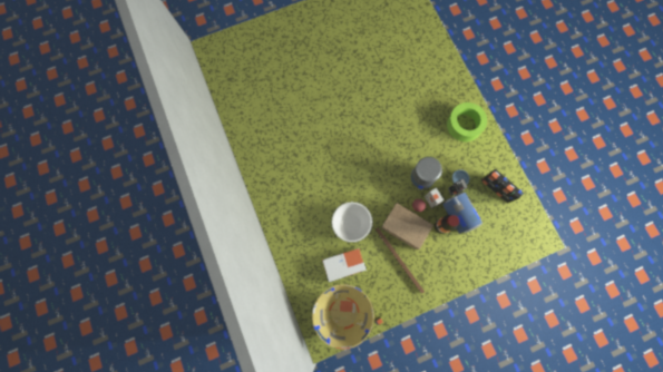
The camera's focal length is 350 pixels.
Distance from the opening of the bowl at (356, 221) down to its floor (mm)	43
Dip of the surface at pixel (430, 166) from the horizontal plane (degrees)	0
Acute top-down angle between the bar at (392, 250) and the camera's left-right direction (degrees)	55
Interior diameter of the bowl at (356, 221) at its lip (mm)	110
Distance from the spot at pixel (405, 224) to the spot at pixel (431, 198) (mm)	110
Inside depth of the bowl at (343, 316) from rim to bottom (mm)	78
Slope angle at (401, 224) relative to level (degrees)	0
